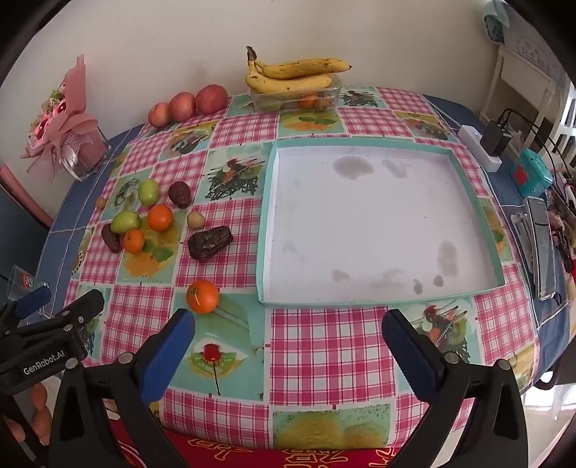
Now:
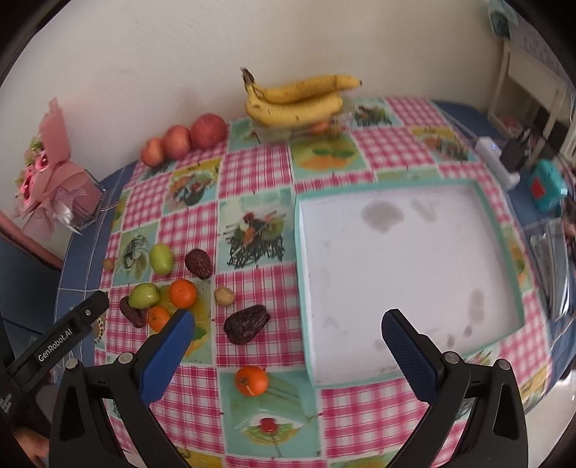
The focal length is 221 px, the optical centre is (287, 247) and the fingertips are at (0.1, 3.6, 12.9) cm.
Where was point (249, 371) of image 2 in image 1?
[201, 283]
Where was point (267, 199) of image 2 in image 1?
[251, 150]
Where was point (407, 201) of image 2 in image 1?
[380, 160]
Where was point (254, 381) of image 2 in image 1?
[203, 293]
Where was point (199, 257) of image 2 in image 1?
[181, 187]
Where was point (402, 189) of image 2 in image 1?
[375, 148]
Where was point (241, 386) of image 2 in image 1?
[190, 297]
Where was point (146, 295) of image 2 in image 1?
[128, 220]
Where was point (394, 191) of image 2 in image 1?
[367, 150]
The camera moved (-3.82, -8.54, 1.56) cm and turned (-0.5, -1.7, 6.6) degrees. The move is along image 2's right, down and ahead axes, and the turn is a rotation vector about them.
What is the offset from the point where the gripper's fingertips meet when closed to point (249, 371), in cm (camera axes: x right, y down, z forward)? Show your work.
Same point in image 1: (201, 283)
Lens distortion: too large to triangulate
Depth by eye: about 20.3 cm
Right of the camera: about -4.0 cm
Down from the camera: about 13.0 cm
From the fingertips = (right, down, depth) - fingertips = (-4.0, 13.0, 20.3) - (0.1, 3.6, 12.9) = (-4.1, 9.4, 7.4) cm
Would the fingertips close on that exact spot? no
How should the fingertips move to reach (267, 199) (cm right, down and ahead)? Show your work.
Same point in image 1: (251, 150)
Lens distortion: too large to triangulate
Depth by eye: about 32.0 cm
Right of the camera = (x - centre x) * depth / focal length = (267 - 287) * 32.0 / 221 = -2.9 cm
Down from the camera = (y - centre y) * depth / focal length = (199 - 247) * 32.0 / 221 = -7.0 cm
From the fingertips = (right, down, depth) - fingertips = (-2.9, -7.0, 32.0) - (0.1, 3.6, 12.9) = (-3.0, -10.6, 19.1) cm
Would the fingertips close on that exact spot? no
